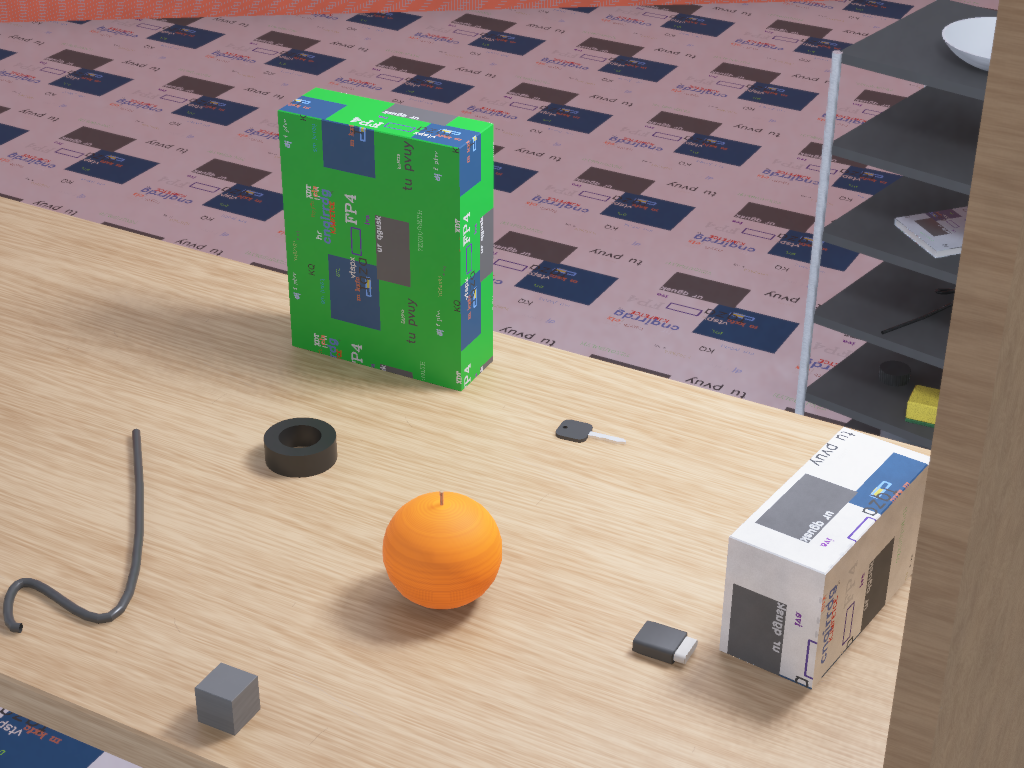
**If you stretched a string from the box at (389, 235) straight to the cube at (227, 698), how long would it be? Roughly is fine.**
45 cm.

**Judging from the image, how far is the spot at pixel (494, 317) from the key at (582, 432)? Roughly is fine.**
196 cm.

**From the camera, how far is the spot at pixel (511, 173)? Roughly is fine.**
388 cm.

**Could you check which is nearer to the camera, the plug at (664, 643) or the key at (582, 432)?**
The plug.

**is the box at (389, 235) nearer to camera compared to the cube at (227, 698)
Answer yes or no.**
No.

**Does the spot at pixel (771, 549) lie farther from the camera than the spot at pixel (89, 758)? Answer yes or no.**
No.

**From where this photo was taken, how far away is the spot at pixel (361, 173)? Roughly is fine.**
137 cm.

